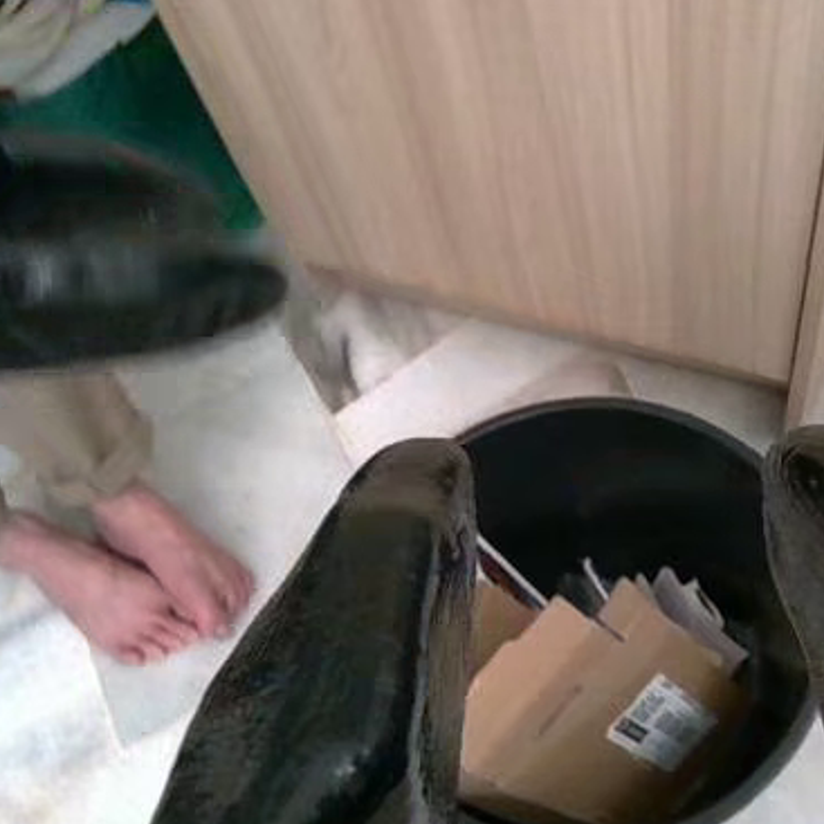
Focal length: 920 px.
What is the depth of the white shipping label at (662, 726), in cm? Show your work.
Real span ~ 4.8 cm
Edges: (637, 755), (688, 696)
Apparent span = sqrt((688 - 637)**2 + (755 - 696)**2) = 78 px
Depth = focal length * real span / apparent span = 920 * 4.8 / 78 = 56.6 cm
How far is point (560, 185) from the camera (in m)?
0.733
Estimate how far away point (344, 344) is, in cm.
106.3
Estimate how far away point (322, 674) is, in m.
0.060
